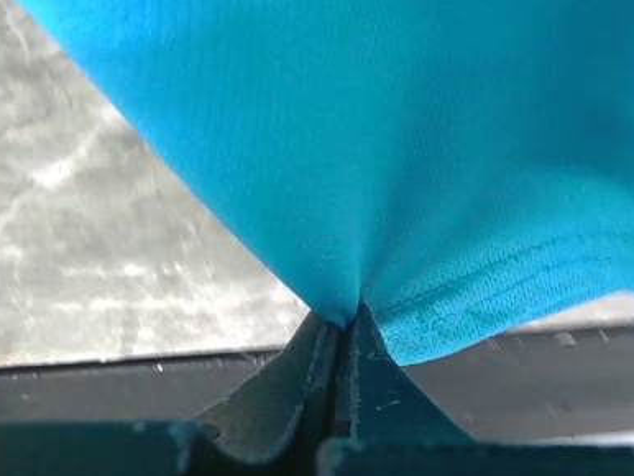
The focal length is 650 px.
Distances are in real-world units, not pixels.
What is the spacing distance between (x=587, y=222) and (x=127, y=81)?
0.096 meters

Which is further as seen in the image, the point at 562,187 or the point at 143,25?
the point at 562,187

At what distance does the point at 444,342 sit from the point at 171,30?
9.4cm

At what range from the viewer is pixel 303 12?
0.100 metres

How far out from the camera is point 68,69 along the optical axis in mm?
113

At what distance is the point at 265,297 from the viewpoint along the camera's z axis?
0.183 metres

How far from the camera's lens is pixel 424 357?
0.156 m

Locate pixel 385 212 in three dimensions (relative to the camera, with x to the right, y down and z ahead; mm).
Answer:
(14, -5, 131)

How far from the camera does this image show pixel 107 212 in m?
0.148

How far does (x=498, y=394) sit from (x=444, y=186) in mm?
145

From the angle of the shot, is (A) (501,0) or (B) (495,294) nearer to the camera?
(A) (501,0)

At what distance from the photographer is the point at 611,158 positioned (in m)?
0.122

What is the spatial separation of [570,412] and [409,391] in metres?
0.207

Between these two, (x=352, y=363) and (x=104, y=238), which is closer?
(x=352, y=363)

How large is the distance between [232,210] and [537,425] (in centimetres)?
20.6

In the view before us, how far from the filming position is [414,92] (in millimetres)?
112

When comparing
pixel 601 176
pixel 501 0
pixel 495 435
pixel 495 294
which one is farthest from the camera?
pixel 495 435

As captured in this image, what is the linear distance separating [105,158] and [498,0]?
3.19 inches

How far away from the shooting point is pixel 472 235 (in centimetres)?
13.7

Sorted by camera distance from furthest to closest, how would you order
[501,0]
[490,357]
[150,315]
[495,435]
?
[495,435], [490,357], [150,315], [501,0]

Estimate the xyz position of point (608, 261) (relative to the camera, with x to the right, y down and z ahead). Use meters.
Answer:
(0.066, 0.005, 0.140)

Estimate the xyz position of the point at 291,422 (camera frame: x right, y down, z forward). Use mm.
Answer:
(-3, 23, 79)

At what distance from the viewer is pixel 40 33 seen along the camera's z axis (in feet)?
0.351
